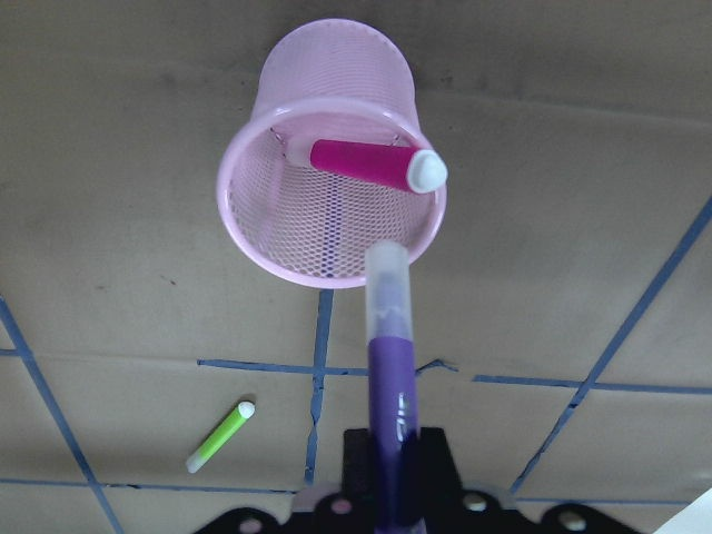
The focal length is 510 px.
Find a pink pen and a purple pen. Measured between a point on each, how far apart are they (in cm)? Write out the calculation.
Pink pen: at (412, 169), depth ≈ 17.2 cm
Purple pen: at (389, 322), depth ≈ 16.0 cm
Gap across the image ≈ 5.0 cm
Depth gap = 17.2 − 16.0 = 1.2 cm
Distance = √(gap across the image² + depth gap²) = √(5.0² + 1.2²) = 5.1 cm
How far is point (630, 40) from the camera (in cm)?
25.4
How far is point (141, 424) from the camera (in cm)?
49.0
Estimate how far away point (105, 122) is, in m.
0.28
